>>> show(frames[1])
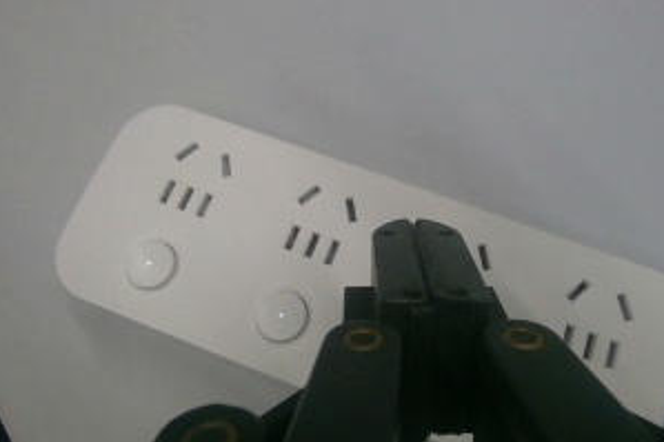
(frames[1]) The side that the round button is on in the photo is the left.
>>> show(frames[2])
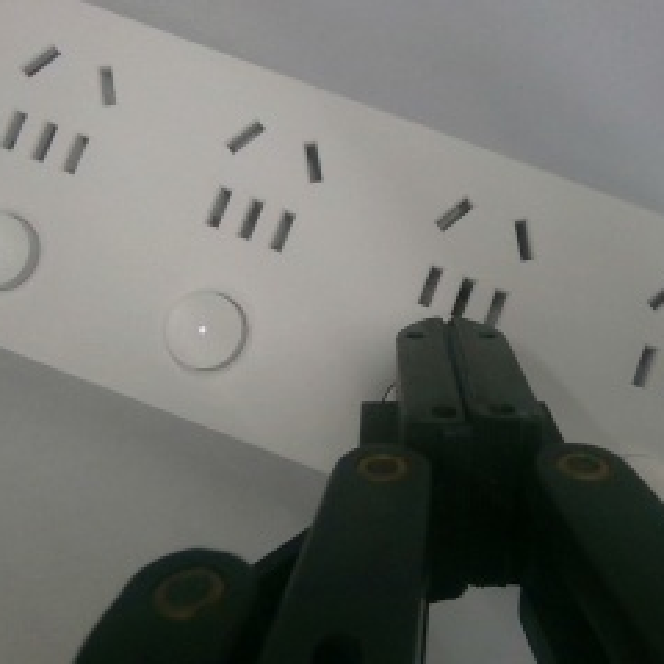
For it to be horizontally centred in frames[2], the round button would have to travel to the right.
